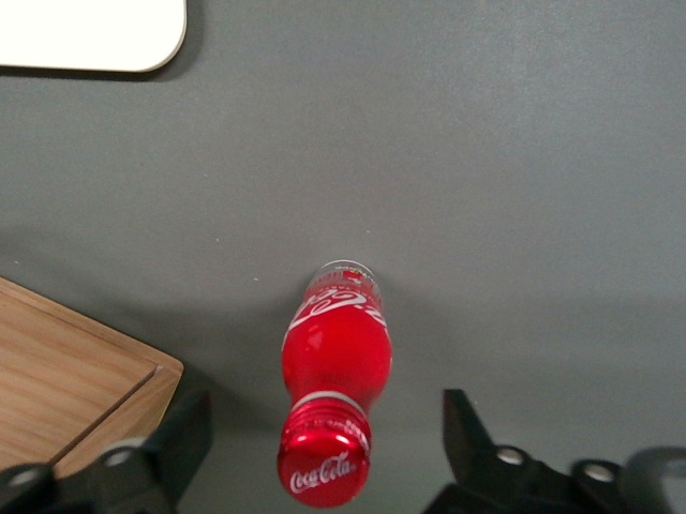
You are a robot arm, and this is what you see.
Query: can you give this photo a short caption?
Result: coke bottle between gripper fingers
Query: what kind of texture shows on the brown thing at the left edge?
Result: wood grain
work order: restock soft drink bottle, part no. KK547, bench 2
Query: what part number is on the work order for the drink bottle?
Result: KK547
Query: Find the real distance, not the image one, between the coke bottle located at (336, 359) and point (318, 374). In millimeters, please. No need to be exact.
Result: 10mm.
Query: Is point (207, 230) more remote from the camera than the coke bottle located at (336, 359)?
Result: Yes.
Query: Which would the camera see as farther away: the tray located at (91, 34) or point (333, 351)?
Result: The tray located at (91, 34).
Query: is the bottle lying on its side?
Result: no, it's upright
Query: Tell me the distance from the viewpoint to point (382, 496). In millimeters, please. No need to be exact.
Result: 331mm.
